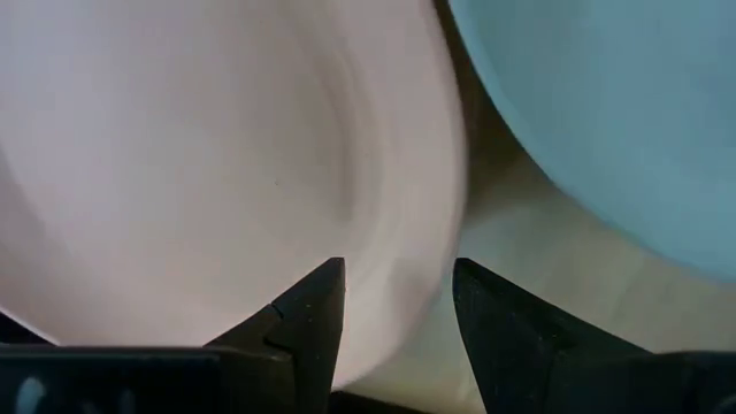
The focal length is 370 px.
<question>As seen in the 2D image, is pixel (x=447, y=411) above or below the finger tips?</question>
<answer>Below.</answer>
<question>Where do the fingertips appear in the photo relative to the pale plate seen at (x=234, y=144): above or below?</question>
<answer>Below.</answer>
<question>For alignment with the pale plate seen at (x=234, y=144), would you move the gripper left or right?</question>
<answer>Left.</answer>
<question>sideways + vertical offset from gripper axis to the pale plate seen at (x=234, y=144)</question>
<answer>Left by 5.7 cm / up by 3.3 cm.</answer>
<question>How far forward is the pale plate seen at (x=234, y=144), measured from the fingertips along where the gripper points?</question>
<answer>Roughly 3.0 cm.</answer>
